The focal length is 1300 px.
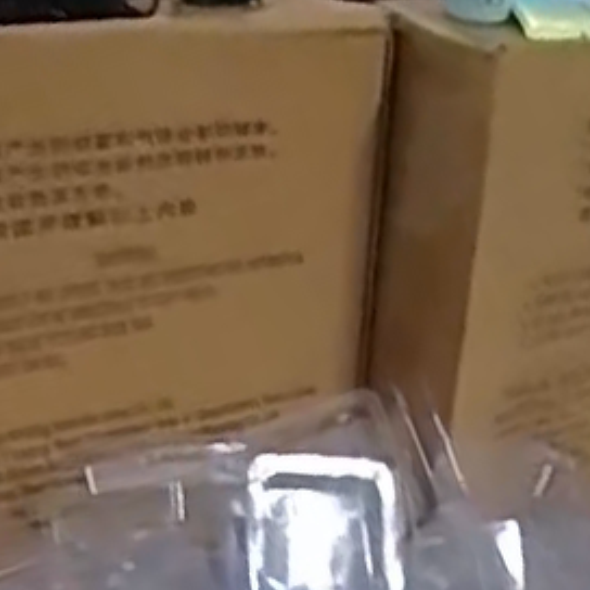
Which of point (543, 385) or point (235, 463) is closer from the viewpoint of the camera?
point (235, 463)

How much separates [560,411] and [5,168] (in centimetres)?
33.0

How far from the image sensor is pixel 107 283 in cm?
59.9

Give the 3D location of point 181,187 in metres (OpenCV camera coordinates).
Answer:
(-0.052, -0.049, 0.602)

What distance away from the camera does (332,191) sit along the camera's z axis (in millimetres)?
638

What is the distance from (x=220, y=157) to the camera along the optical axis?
0.605 metres

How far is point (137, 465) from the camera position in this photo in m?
0.613

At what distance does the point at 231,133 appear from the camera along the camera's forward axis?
60.1 cm

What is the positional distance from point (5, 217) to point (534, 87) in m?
0.246

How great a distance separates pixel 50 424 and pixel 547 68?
0.283 meters

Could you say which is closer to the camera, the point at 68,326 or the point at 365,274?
the point at 68,326

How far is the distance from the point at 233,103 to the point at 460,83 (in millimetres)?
118

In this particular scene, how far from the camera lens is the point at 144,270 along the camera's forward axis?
607 mm

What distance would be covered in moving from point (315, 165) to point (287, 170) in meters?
0.014

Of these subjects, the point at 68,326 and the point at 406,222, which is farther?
the point at 406,222

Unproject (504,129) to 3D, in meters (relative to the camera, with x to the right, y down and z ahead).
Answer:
(0.097, -0.077, 0.603)

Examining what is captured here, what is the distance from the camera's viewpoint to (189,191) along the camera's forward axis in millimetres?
605

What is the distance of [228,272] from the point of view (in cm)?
63.1

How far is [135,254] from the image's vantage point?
0.600 metres

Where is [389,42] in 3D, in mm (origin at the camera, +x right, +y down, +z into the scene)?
(46, -122, 634)
